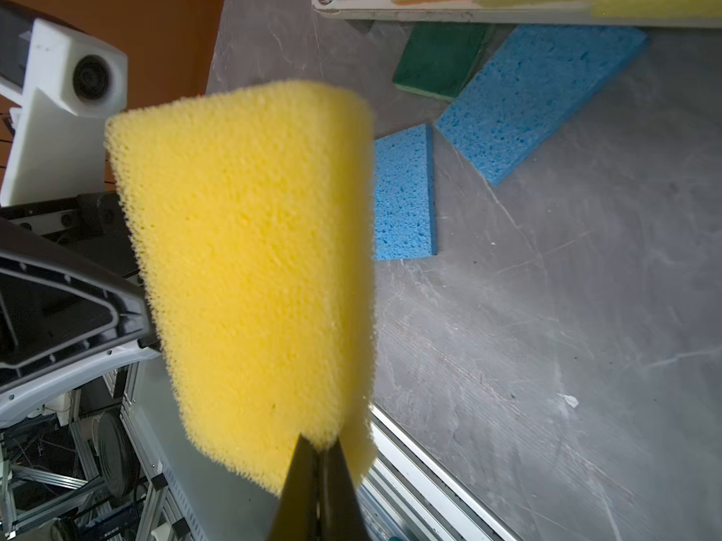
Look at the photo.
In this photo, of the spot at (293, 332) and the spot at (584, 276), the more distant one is the spot at (584, 276).
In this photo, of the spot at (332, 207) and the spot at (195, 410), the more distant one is the spot at (195, 410).
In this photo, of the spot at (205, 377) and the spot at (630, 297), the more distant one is the spot at (630, 297).
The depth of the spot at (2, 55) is 12.0 centimeters.
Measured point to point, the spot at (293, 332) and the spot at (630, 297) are 27.1 centimeters apart.
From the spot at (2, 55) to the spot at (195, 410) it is 16.9 centimeters.
